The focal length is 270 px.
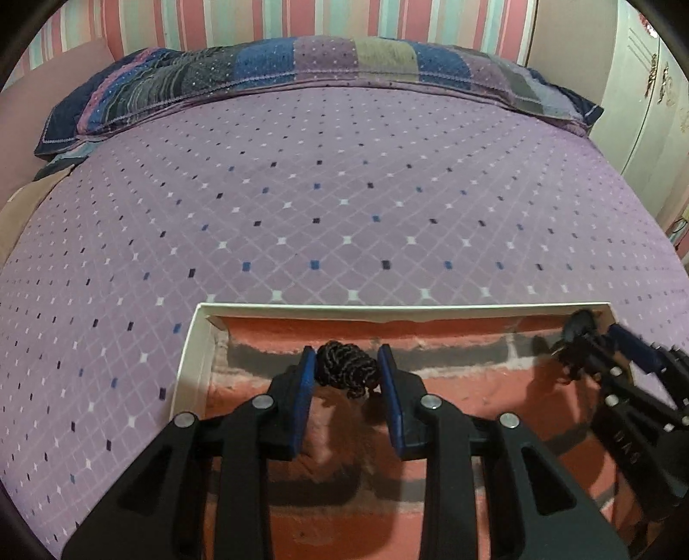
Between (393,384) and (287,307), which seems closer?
(393,384)

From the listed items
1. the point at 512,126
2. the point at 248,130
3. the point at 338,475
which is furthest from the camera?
the point at 512,126

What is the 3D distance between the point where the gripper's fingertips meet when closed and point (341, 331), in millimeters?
25

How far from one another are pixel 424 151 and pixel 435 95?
0.411 meters

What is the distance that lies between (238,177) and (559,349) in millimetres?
359

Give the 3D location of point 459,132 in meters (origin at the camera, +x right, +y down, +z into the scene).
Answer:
(0.204, -0.267, 0.386)

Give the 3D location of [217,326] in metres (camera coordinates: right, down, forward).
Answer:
(-0.080, 0.027, 0.151)

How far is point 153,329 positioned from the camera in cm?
16.3

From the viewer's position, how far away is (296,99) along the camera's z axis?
1.537ft

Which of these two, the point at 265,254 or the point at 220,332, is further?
the point at 265,254

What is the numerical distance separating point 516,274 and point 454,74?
0.680 meters

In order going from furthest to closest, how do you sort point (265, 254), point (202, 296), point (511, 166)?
1. point (511, 166)
2. point (265, 254)
3. point (202, 296)

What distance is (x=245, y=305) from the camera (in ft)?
0.458

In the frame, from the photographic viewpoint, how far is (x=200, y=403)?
0.127 metres

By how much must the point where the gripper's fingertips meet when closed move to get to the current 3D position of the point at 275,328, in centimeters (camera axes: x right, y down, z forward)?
(-4.1, -0.8, 2.1)

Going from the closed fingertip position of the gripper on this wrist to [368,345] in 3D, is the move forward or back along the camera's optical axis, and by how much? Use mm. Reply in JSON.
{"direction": "forward", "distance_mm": 31}

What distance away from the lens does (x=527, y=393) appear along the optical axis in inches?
5.58

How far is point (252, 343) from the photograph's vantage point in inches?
6.21

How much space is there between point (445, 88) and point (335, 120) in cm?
42.4

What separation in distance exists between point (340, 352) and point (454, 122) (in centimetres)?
51.1

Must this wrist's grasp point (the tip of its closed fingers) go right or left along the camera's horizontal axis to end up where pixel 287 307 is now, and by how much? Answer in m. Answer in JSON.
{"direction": "left", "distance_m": 0.031}

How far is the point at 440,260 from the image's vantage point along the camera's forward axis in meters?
0.205

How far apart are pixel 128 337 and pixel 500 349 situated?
285 millimetres

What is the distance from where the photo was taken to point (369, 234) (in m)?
0.219

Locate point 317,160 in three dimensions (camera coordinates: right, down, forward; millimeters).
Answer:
(-33, -144, 290)

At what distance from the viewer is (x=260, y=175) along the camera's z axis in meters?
0.274

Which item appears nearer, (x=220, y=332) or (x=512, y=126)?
(x=220, y=332)
